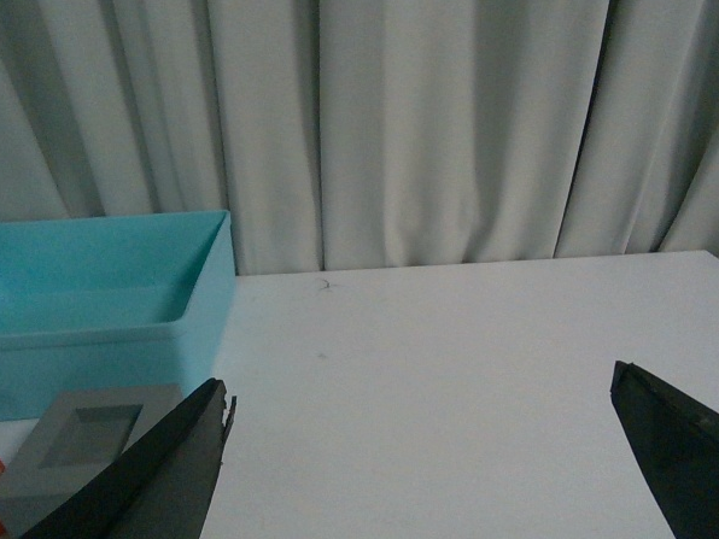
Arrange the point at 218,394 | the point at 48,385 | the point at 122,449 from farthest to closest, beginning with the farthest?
1. the point at 48,385
2. the point at 122,449
3. the point at 218,394

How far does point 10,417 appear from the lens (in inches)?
17.34

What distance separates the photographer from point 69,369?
412 millimetres

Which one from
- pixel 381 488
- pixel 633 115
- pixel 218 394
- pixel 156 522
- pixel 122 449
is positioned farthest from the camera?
pixel 633 115

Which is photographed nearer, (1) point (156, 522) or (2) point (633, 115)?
(1) point (156, 522)

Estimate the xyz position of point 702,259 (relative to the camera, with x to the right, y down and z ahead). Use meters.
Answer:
(0.479, -0.013, 0.663)

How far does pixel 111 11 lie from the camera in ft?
1.58

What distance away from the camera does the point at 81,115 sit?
1.691 ft

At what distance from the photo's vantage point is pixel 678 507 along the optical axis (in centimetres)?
8.2

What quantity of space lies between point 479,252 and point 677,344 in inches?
10.12

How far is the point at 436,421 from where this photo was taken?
1.411ft

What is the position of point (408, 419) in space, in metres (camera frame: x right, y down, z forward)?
(0.044, 0.136, 0.434)

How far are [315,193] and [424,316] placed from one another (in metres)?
0.20

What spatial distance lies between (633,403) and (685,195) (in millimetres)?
674

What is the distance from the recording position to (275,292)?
24.31 inches

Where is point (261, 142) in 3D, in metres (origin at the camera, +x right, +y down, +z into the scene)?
(-0.113, -0.146, 0.555)

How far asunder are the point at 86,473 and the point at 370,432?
0.722 feet

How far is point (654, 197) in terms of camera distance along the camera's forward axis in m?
0.64

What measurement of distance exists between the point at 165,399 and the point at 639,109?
0.58 meters

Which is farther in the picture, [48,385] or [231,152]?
[231,152]

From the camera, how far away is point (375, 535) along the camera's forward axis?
1.113 feet

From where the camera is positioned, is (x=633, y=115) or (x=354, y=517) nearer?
(x=354, y=517)

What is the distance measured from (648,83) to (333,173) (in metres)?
0.37
